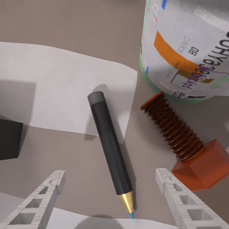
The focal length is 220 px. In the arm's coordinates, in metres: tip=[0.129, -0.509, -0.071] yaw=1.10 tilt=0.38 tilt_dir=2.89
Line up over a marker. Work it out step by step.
Marker: pixel (112, 149)
Where the gripper would land: (113, 170)
Offset right in the picture ≈ 0.000 m
Offset up in the picture ≈ 0.013 m
Picture right, in the arm's axes = (cos(yaw), sin(yaw)) = (cos(1.10), sin(1.10)) = (0.454, 0.891)
Picture up, in the arm's axes = (-sin(yaw), cos(yaw)) = (-0.891, 0.454)
Move = offset right × picture right + offset up × picture up = 0.000 × (0.454, 0.891) + 0.013 × (-0.891, 0.454) = (-0.012, 0.006) m
Target = tip + move = (0.129, -0.509) + (-0.012, 0.006) = (0.117, -0.503) m
Distance to move = √((-0.012)² + 0.006²) = 0.013 m
Lined up already (within 0.02 m)? 0.013 < 0.02, so yes
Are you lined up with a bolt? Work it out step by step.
Bolt: pixel (190, 151)
Where the gripper would land: (113, 170)
Offset right in the picture ≈ 0.050 m
Offset up in the picture ≈ 0.012 m
Picture right, in the arm's axes = (cos(yaw), sin(yaw)) = (cos(1.10), sin(1.10)) = (0.454, 0.891)
Picture up, in the arm's axes = (-sin(yaw), cos(yaw)) = (-0.891, 0.454)
Move = offset right × picture right + offset up × picture up = 0.050 × (0.454, 0.891) + 0.012 × (-0.891, 0.454) = (0.012, 0.050) m
Target = tip + move = (0.129, -0.509) + (0.012, 0.050) = (0.141, -0.459) m
Distance to move = √(0.012² + 0.050²) = 0.051 m
Lined up (within 0.02 m)? 0.051 ≥ 0.02, so no
